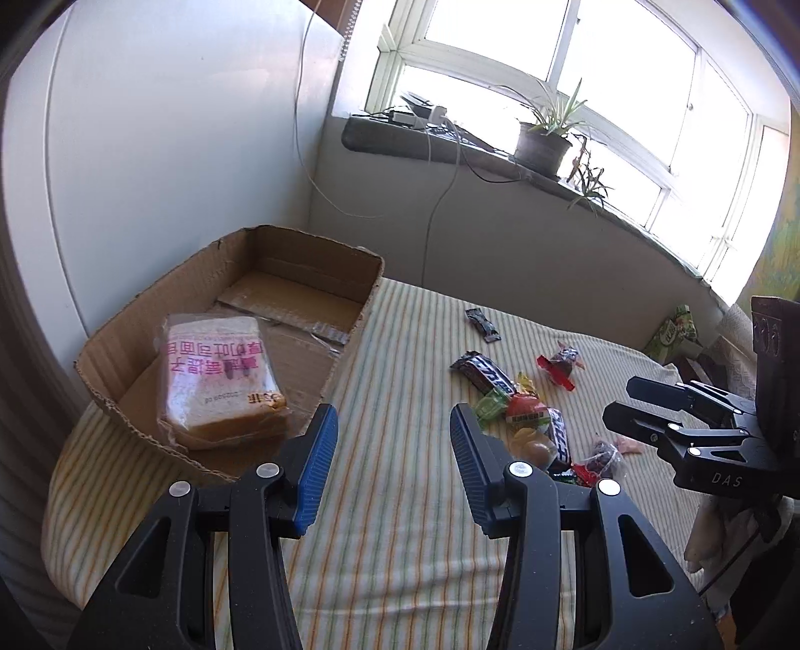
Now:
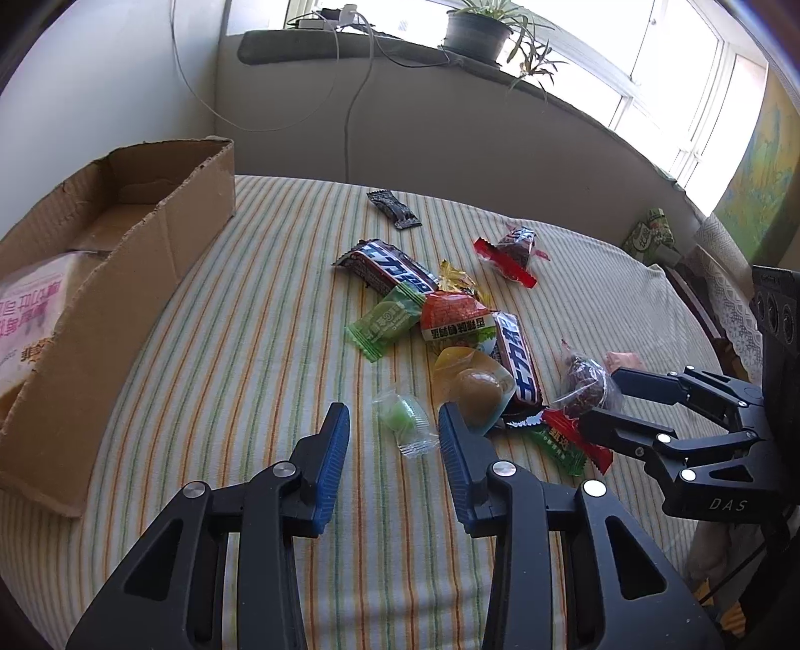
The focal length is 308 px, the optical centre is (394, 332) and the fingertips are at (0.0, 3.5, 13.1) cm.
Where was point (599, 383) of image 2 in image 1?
[610, 455]
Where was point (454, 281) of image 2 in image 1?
[525, 387]
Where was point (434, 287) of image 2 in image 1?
[514, 390]
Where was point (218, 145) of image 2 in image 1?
[375, 260]
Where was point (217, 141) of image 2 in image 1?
[371, 255]
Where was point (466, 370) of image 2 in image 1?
[531, 441]
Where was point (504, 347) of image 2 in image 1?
[552, 430]
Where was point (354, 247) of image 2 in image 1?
[463, 356]
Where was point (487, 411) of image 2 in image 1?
[542, 464]
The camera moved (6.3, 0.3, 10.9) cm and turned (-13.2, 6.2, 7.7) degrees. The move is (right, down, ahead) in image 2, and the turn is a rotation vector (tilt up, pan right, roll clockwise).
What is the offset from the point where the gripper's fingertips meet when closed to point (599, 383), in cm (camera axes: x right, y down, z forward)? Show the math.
Match in image 1: (610, 455)
Lens distortion: too large to triangulate
Depth ~ 15.0 cm
Right of the camera ~ 12.1 cm
Down from the camera ~ 3.0 cm
Offset = (right, down, depth) - fingertips = (12.1, 3.0, 15.0) - (0.0, 3.5, 13.1) = (12.1, -0.5, 1.9) cm
Between the fingers? no
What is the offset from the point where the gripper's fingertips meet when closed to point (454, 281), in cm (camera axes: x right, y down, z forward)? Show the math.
Match in image 1: (525, 387)
Lens distortion: too large to triangulate
Depth ~ 19.1 cm
Right of the camera = (x - centre x) * depth / focal length = (454 - 394) * 19.1 / 308 = 3.7 cm
Down from the camera = (y - centre y) * depth / focal length = (281 - 332) * 19.1 / 308 = -3.2 cm
Offset = (right, down, depth) - fingertips = (3.7, -3.2, 19.1) - (0.0, 3.5, 13.1) = (3.7, -6.7, 6.0) cm
Between the fingers? no
